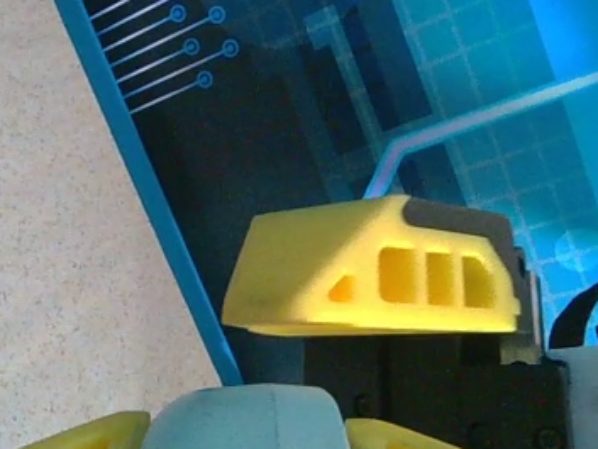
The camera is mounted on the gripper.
Operator: Which sits closer to the camera, pixel (36, 380) or pixel (415, 90), in this frame?
Robot: pixel (36, 380)
Operator: distance from camera to pixel (341, 309)?
Robot: 11.5 centimetres
Operator: Range to pixel (363, 11)?
Robot: 63.4 centimetres
Operator: Okay, pixel (487, 270) versus pixel (114, 292): which one's closer to the camera?
Robot: pixel (487, 270)
